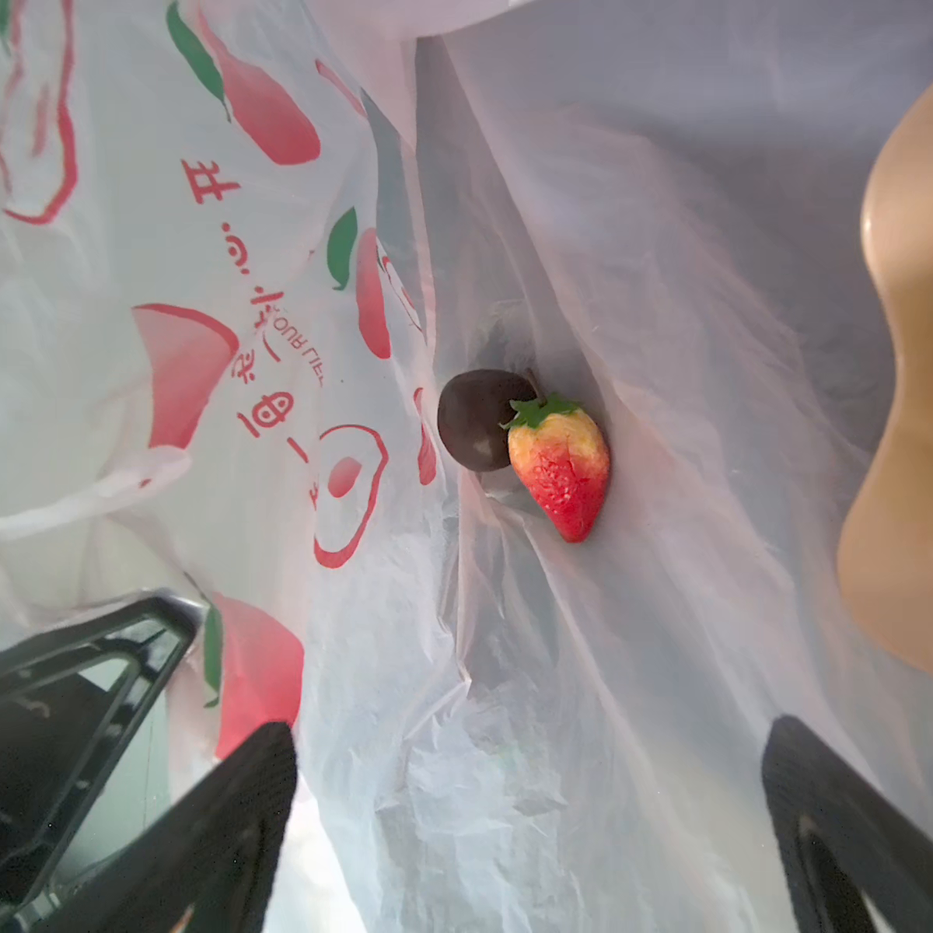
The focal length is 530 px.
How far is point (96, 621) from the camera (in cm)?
13.4
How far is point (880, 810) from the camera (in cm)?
7.1
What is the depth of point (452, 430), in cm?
30.3
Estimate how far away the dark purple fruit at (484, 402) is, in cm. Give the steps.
True size: about 5.6 cm
Edges: (460, 464), (498, 369)
Size in pixels = sqrt((498 - 460)^2 + (464 - 369)^2) = 102 px
Depth = focal length * true size / size in pixels = 530 * 5.6 / 102 = 29.1 cm
